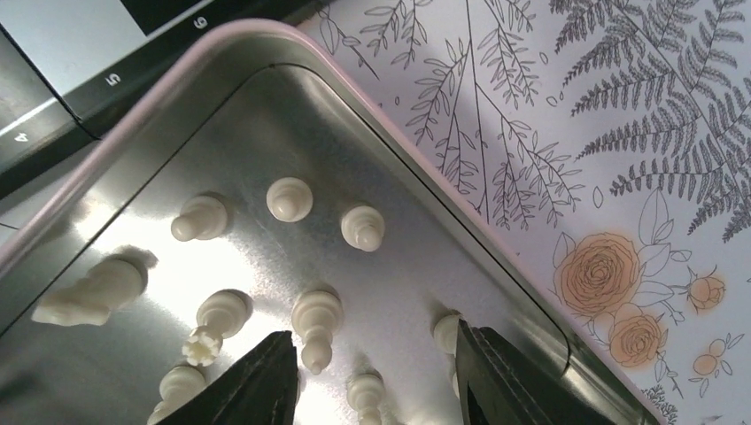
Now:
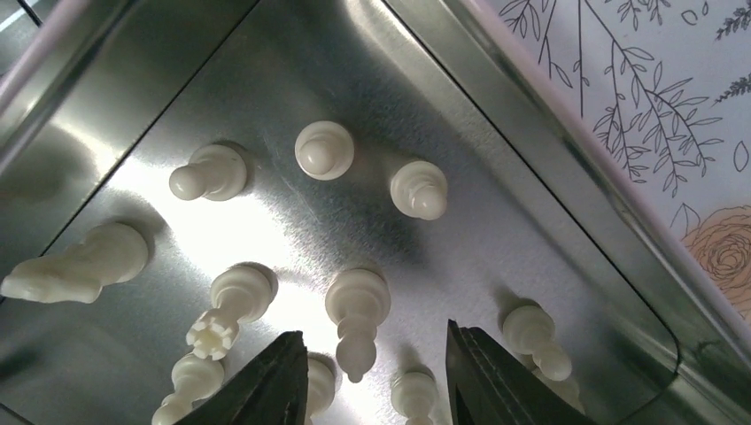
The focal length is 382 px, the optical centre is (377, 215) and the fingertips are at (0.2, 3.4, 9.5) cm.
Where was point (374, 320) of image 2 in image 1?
[331, 330]
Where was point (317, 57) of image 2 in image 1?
[284, 128]
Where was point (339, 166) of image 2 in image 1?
[301, 211]
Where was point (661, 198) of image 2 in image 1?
[547, 229]
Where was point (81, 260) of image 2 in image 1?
[91, 291]
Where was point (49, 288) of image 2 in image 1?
[70, 313]
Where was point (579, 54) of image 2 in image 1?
[478, 125]
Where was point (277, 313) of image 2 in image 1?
[251, 330]
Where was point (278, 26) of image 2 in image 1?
[254, 108]
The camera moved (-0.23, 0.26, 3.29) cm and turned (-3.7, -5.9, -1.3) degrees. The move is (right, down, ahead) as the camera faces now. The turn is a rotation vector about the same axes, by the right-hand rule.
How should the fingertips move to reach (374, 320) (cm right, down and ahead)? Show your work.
In image 1: (331, 330)
Lens distortion: small
Corrected for the turn = (331, 330) rotated by (3.7, 5.9, 1.3) degrees = (369, 302)
Shift in y = 302 - 320 = -18 px
Pixels from centre = 302 - 215 = 87 px
Depth = (focal length * move down - pixels from centre * move ahead) / shift = (382 * 0.26 - 87 * 3.29) / (-18) = (99.32 - 286.23) / (-18) = -186.91 / (-18) = 10.4 cm
Right of the camera = (x - centre x) * depth / focal length = (374 - 377) * 10.4 / 382 = -0.1 cm
Down from the camera = (y - centre y) * depth / focal length = (320 - 215) * 10.4 / 382 = 2.9 cm
From the fingertips = (right, down, depth) - fingertips = (-0.1, 2.9, 10.4) - (0.2, 3.4, 9.5) = (-0.3, -0.5, 0.9) cm
Between the fingers? maybe
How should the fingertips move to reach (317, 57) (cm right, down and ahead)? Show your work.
In image 1: (284, 128)
Lens distortion: small
Corrected for the turn = (284, 128) rotated by (3.7, 5.9, 1.3) degrees = (326, 102)
Shift in y = 102 - 57 = 45 px
Pixels from centre = 102 - 215 = -113 px
Depth = (focal length * move down - pixels from centre * move ahead) / shift = (382 * 0.26 - (-113) * 3.29) / 45 = (99.32 - (-371.77)) / 45 = 471.09 / 45 = 10.5 cm
Right of the camera = (x - centre x) * depth / focal length = (317 - 377) * 10.5 / 382 = -1.6 cm
Down from the camera = (y - centre y) * depth / focal length = (57 - 215) * 10.5 / 382 = -4.3 cm
From the fingertips = (right, down, depth) - fingertips = (-1.6, -4.3, 10.5) - (0.2, 3.4, 9.5) = (-1.8, -7.7, 1.0) cm
Between the fingers? no
